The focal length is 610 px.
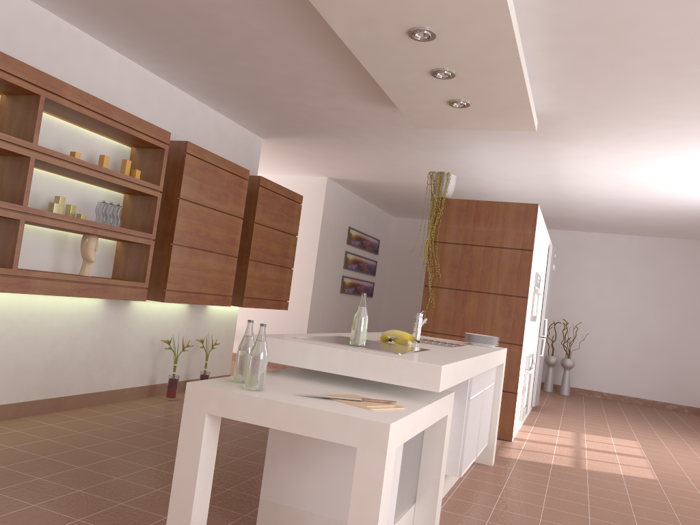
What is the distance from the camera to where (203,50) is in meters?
4.01

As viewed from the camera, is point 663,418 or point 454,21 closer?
point 454,21

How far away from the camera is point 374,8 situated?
2.83 meters

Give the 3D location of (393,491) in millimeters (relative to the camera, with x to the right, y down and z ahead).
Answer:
(165, 874, 2310)

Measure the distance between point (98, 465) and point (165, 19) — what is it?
8.29 feet

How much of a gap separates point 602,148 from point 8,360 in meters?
4.63

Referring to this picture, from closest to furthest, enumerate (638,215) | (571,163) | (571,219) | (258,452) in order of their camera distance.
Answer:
(258,452)
(571,163)
(638,215)
(571,219)

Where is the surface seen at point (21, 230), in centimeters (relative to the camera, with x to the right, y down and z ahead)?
(-175, -17, 324)

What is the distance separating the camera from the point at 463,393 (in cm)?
320

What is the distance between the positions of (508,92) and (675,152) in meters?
2.04

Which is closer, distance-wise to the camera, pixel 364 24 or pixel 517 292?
pixel 364 24

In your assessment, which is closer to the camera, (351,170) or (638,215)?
(351,170)

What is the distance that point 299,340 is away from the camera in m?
2.56

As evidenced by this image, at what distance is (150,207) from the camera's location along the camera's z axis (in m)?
4.24

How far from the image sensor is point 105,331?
440 cm

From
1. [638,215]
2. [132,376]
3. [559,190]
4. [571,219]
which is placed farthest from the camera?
[571,219]

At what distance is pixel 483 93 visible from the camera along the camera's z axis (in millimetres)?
3730

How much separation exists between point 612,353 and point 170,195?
7257mm

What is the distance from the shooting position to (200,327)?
18.0ft

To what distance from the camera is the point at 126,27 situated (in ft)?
12.4

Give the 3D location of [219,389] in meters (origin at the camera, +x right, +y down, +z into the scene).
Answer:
(-0.44, 0.43, 2.04)

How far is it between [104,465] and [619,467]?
3658 mm

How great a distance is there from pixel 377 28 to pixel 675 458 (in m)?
4.48
